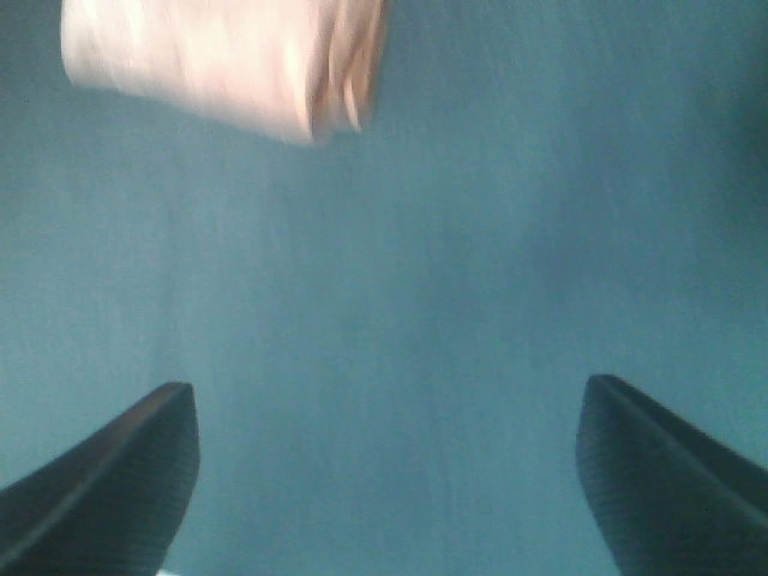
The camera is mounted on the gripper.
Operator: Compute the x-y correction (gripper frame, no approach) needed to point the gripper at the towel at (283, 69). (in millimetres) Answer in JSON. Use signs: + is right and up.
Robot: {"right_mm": -47, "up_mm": 57}
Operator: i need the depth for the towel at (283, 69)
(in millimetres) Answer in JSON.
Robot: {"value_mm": 307}
